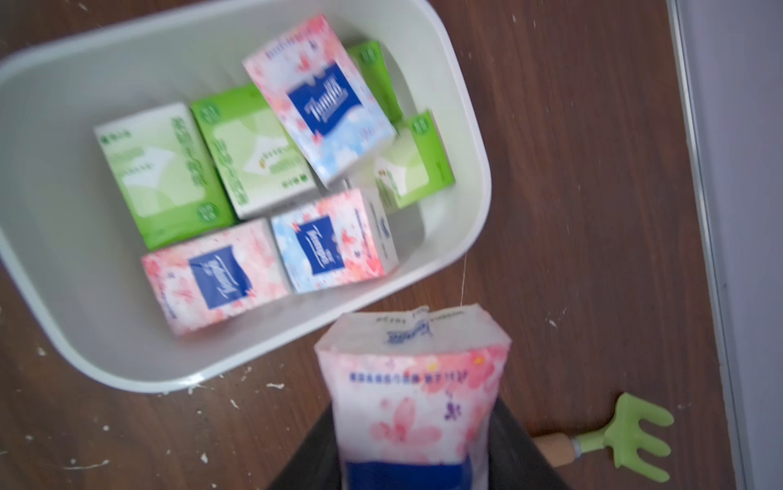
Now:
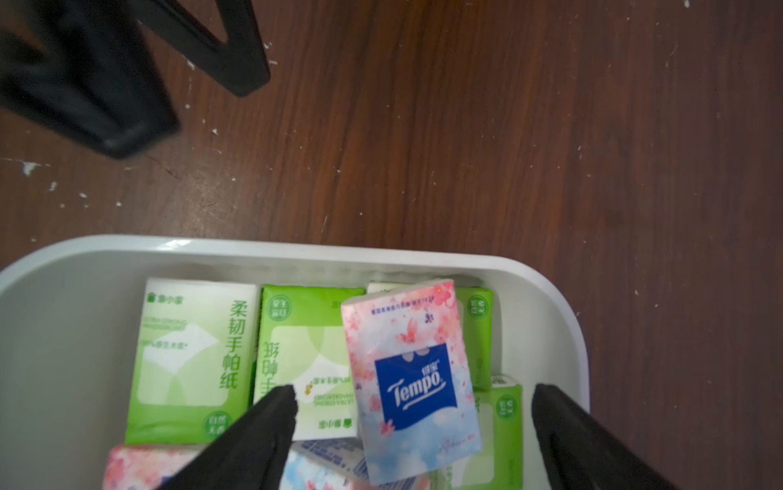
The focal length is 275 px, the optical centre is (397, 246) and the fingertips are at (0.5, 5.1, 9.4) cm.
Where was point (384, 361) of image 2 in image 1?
[293, 90]
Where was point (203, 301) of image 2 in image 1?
[146, 127]
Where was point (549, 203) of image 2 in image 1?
out of view
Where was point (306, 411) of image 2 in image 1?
[269, 180]
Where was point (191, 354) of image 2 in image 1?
[160, 169]
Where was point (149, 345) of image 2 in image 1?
[125, 174]
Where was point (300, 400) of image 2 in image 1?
[260, 174]
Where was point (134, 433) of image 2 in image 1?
[152, 240]
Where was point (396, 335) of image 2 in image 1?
[293, 68]
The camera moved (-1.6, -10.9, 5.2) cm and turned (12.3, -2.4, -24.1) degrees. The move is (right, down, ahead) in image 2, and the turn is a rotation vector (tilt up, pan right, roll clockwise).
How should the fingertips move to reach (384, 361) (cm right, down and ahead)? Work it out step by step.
In image 1: (293, 90)
Lens distortion: small, but non-square pixels can throw off triangulation
Estimated depth ≈ 12.1 cm
Right of the camera ≈ -0.6 cm
Down from the camera ≈ 4.7 cm
From the fingertips = (right, down, depth) - fingertips = (-0.6, 4.7, 12.1) - (0.5, 5.1, 9.4) = (-1.1, -0.4, 2.7) cm
Would closing now pinch that exact spot? no
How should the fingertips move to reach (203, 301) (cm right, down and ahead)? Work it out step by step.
In image 1: (146, 127)
Lens distortion: small
Corrected for the turn = (146, 127) rotated by (-12.3, 2.4, 24.1) degrees = (238, 117)
Parallax in y = 117 - 301 = -184 px
Pixels from centre = 117 - 246 = -129 px
Depth = (focal length · move down - pixels from centre · move ahead) / parallax = (275 · (-10.9) - (-129) · 5.2) / (-184) = (-2997.5 - (-670.8)) / (-184) = -2326.7 / (-184) = 12.6 cm
Right of the camera = (x - centre x) · depth / focal length = (203 - 397) · 12.6 / 275 = -8.9 cm
Down from the camera = (y - centre y) · depth / focal length = (301 - 246) · 12.6 / 275 = 2.5 cm
From the fingertips = (right, down, depth) - fingertips = (-8.9, 2.5, 12.6) - (0.5, 5.1, 9.4) = (-9.4, -2.6, 3.2) cm
Would closing now pinch that exact spot? no
